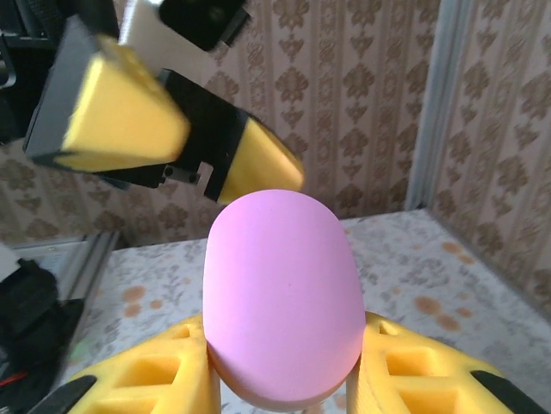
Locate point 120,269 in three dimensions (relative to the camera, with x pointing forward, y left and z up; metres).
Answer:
(0.649, 0.305, -0.122)

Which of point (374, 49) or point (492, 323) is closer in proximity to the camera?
point (492, 323)

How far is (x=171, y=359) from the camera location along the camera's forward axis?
0.071m

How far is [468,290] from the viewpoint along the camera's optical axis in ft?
1.864

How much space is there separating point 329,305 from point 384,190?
2.653 feet

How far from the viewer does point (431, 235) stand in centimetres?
70.6

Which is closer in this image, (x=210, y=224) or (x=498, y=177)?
(x=498, y=177)

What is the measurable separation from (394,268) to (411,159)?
31.9cm

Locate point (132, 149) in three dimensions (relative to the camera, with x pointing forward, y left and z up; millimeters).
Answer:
(118, 51, 20)

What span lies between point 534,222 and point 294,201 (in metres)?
0.623

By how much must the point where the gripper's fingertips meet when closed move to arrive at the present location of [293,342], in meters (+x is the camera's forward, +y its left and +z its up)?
(-0.018, -0.002, 0.005)

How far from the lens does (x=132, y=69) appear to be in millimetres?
125

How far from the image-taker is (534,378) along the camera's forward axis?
1.410ft

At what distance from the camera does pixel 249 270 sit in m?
0.083

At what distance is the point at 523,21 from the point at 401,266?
1.480ft

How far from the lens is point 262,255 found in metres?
0.086

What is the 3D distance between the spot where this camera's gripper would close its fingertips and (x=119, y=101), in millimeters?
92

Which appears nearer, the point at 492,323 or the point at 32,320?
the point at 32,320

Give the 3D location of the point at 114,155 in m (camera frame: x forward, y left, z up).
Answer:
(0.118, 0.058, 0.018)

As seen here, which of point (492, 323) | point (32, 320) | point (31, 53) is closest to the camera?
point (31, 53)

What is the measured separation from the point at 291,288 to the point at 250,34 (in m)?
0.642

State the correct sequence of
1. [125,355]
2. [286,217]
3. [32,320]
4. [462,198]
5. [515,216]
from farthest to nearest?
[462,198] → [515,216] → [32,320] → [286,217] → [125,355]

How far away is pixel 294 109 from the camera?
2.312ft

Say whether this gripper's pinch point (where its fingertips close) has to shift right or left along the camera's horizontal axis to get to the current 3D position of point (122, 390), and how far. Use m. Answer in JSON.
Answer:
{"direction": "left", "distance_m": 0.028}

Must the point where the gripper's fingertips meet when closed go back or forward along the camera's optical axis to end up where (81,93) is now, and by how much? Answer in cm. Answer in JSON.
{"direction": "forward", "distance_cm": 2.0}

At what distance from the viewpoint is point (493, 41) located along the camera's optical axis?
1.956ft

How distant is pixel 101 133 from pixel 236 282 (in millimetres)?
74
